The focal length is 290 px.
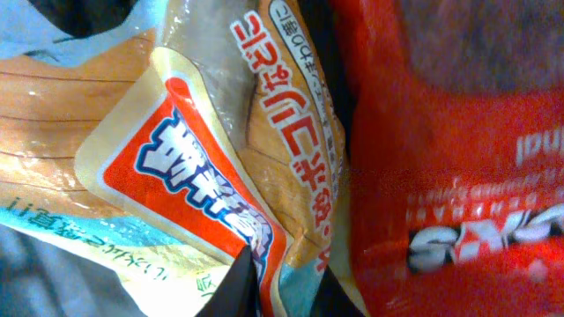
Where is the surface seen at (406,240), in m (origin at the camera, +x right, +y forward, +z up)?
(0.047, 0.109, -0.031)

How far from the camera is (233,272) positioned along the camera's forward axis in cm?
7.5

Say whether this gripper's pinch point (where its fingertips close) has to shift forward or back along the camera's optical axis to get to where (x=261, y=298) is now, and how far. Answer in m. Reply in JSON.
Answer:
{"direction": "back", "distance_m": 0.022}

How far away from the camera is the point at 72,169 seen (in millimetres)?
112

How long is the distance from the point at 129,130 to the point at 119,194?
0.026m

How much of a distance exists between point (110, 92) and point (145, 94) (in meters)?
0.015

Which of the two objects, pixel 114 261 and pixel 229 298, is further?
pixel 114 261

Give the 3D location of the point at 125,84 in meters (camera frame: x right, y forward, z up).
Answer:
(-0.060, 0.108, 0.029)

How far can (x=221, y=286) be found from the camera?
68 millimetres

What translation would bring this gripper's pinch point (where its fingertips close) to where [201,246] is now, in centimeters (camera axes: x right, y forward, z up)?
(-3.2, 2.0, -0.2)

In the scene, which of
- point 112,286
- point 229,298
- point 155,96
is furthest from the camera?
point 112,286

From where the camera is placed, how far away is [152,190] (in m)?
0.112

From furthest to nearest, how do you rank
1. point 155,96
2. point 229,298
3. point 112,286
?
1. point 112,286
2. point 155,96
3. point 229,298

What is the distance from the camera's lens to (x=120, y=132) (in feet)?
0.358

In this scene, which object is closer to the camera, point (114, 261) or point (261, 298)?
point (261, 298)

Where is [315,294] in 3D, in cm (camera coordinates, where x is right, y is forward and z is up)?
(0.8, 6.8, -3.2)

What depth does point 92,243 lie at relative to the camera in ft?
0.371

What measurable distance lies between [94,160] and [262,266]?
0.272 feet

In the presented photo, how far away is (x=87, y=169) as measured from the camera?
11.2 centimetres

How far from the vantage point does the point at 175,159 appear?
10.8cm

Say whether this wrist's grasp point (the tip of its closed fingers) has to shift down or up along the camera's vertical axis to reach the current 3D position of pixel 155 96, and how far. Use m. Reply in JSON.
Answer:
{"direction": "up", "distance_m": 0.057}

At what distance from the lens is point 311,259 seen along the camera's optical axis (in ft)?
0.237

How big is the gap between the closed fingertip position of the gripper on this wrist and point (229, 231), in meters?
0.025

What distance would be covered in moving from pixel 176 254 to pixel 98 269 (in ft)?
0.144

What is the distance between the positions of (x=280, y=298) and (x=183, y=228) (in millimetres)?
61

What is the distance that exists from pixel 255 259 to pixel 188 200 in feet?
0.152

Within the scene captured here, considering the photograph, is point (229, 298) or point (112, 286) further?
point (112, 286)
